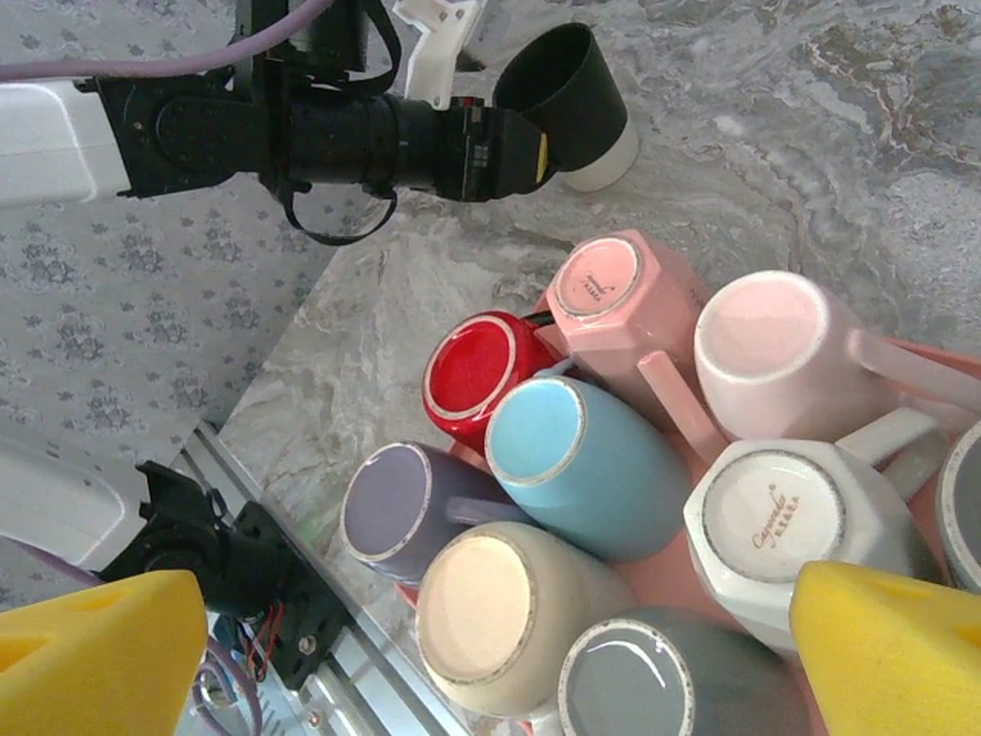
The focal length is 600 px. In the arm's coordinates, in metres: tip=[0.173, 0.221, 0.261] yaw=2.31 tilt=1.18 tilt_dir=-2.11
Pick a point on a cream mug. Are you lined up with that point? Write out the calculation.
Cream mug: at (509, 594)
Going straight down, the gripper lands at: (834, 725)
Error right in the picture ≈ -0.098 m
Error up in the picture ≈ 0.051 m
Picture right, in the arm's axes = (cos(yaw), sin(yaw)) = (cos(2.31), sin(2.31)) = (-0.674, 0.739)
Picture up, in the arm's axes = (-sin(yaw), cos(yaw)) = (-0.739, -0.674)
Move = error right × picture right + error up × picture up = -0.098 × (-0.674, 0.739) + 0.051 × (-0.739, -0.674) = (0.028, -0.107) m
Goal = tip + move = (0.173, 0.221) + (0.028, -0.107) = (0.201, 0.114) m
Distance to move = √(0.028² + (-0.107)²) = 0.111 m
Lined up (within 0.02 m)? 0.111 ≥ 0.02, so no
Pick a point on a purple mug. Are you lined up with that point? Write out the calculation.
Purple mug: at (414, 497)
Going straight down, the gripper lands at: (834, 725)
Error right in the picture ≈ -0.163 m
Error up in the picture ≈ 0.118 m
Picture right, in the arm's axes = (cos(yaw), sin(yaw)) = (cos(2.31), sin(2.31)) = (-0.674, 0.739)
Picture up, in the arm's axes = (-sin(yaw), cos(yaw)) = (-0.739, -0.674)
Move = error right × picture right + error up × picture up = -0.163 × (-0.674, 0.739) + 0.118 × (-0.739, -0.674) = (0.023, -0.200) m
Goal = tip + move = (0.173, 0.221) + (0.023, -0.200) = (0.196, 0.021) m
Distance to move = √(0.023² + (-0.200)²) = 0.201 m
Lined up (within 0.02 m)? 0.201 ≥ 0.02, so no
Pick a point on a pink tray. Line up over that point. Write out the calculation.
Pink tray: at (662, 578)
Going straight down, the gripper lands at: (834, 725)
Error right in the picture ≈ -0.061 m
Error up in the picture ≈ 0.073 m
Picture right, in the arm's axes = (cos(yaw), sin(yaw)) = (cos(2.31), sin(2.31)) = (-0.674, 0.739)
Picture up, in the arm's axes = (-sin(yaw), cos(yaw)) = (-0.739, -0.674)
Move = error right × picture right + error up × picture up = -0.061 × (-0.674, 0.739) + 0.073 × (-0.739, -0.674) = (-0.013, -0.094) m
Goal = tip + move = (0.173, 0.221) + (-0.013, -0.094) = (0.160, 0.127) m
Distance to move = √((-0.013)² + (-0.094)²) = 0.095 m
Already lined up (within 0.02 m)? 0.095 ≥ 0.02, so no
